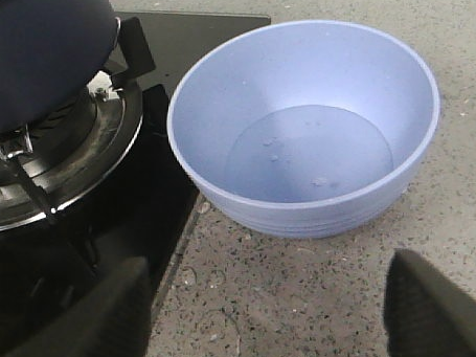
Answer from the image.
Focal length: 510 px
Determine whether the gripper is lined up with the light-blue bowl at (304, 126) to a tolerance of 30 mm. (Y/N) N
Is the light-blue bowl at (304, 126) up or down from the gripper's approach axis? Shift down.
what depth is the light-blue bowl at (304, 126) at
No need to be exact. I'd estimate 346 mm.
